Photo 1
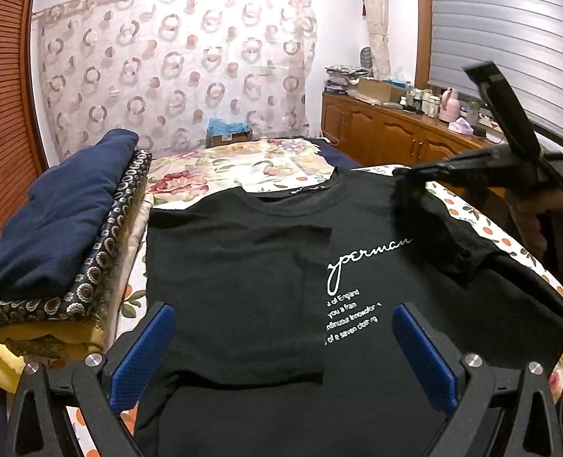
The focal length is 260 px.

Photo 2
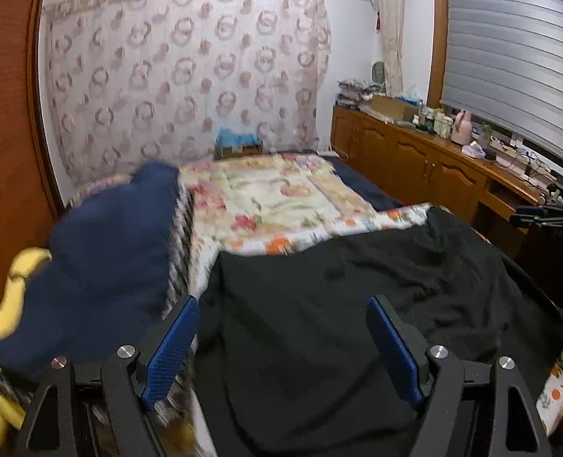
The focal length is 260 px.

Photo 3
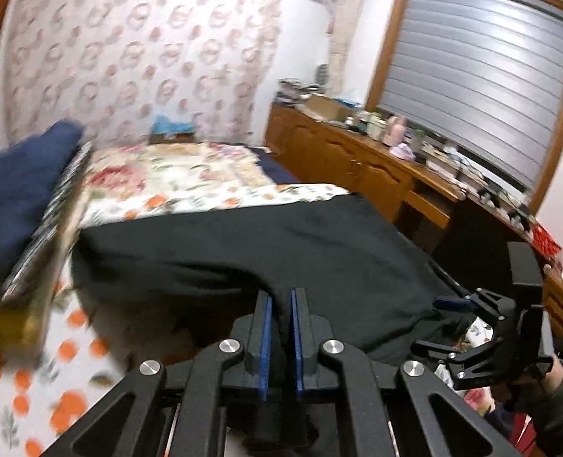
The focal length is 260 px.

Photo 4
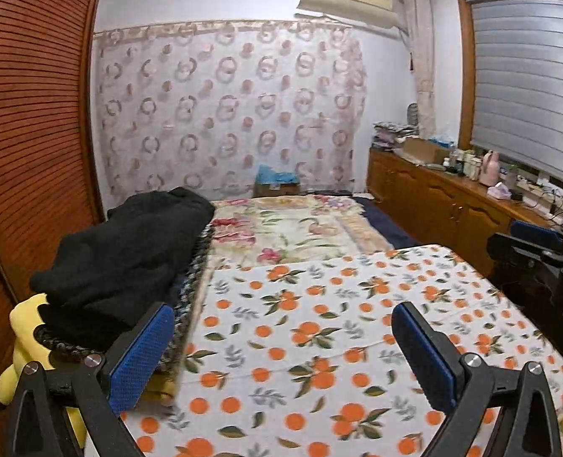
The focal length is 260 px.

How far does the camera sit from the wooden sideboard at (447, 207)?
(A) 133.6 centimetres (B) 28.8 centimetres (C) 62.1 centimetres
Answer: A
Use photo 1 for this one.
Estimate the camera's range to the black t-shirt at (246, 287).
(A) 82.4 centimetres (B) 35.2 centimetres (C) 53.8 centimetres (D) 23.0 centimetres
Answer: D
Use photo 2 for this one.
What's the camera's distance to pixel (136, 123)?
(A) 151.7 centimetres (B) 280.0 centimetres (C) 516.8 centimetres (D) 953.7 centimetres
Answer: A
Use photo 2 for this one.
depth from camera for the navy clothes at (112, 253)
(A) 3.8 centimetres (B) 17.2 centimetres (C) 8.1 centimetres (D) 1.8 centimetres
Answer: B
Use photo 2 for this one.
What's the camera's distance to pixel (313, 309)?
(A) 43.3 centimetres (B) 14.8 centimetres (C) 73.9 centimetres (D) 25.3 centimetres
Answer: D
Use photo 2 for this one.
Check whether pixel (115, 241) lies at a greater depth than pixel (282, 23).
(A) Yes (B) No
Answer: B
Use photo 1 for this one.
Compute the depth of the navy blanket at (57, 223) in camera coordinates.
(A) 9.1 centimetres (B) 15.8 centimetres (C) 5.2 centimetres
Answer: B
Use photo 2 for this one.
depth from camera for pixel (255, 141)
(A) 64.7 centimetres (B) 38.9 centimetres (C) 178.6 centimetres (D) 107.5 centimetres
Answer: C
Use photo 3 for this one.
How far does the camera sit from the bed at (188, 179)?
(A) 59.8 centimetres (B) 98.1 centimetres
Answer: B
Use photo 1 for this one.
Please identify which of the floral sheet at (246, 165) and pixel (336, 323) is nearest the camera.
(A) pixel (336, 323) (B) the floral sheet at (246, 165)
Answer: A
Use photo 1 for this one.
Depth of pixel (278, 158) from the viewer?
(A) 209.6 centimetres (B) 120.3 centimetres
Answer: B
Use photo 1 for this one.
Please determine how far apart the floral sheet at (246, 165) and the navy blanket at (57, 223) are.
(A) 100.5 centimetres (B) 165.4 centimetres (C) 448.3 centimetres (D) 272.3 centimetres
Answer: A
